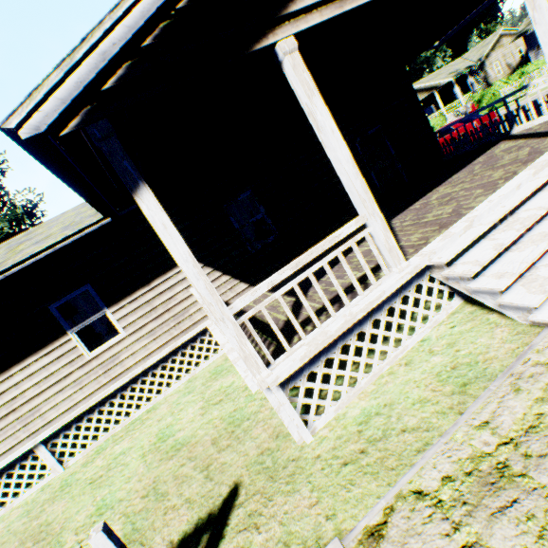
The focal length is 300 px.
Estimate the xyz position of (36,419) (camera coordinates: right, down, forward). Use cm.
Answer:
(-568, 348, 712)

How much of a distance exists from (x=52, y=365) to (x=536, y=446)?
8880mm

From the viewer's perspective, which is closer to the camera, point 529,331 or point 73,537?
point 529,331

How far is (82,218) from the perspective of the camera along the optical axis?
25.0 ft

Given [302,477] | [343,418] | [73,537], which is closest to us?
[302,477]

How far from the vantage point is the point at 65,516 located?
18.0 feet

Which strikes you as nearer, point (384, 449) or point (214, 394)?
point (384, 449)

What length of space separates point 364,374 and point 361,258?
1642 mm

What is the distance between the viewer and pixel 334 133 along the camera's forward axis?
13.2ft

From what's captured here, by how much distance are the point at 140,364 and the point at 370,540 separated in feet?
22.3

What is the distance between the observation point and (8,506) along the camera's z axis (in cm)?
701

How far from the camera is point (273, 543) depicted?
304 centimetres

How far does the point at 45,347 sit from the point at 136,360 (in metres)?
2.06

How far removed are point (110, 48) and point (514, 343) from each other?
5.25 m

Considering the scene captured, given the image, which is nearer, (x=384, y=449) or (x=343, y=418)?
(x=384, y=449)

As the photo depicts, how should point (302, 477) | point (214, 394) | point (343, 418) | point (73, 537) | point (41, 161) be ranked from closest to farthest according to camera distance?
point (41, 161), point (302, 477), point (343, 418), point (73, 537), point (214, 394)

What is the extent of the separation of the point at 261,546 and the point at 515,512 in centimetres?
229

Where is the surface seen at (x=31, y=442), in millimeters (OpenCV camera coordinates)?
(-5698, 3956, 7006)

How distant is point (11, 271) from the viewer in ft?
19.4

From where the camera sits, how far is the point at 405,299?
234 inches

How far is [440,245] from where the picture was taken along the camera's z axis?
452 cm

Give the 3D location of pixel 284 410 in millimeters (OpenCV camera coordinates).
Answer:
(136, 1752, 3922)

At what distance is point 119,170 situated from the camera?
3186 mm
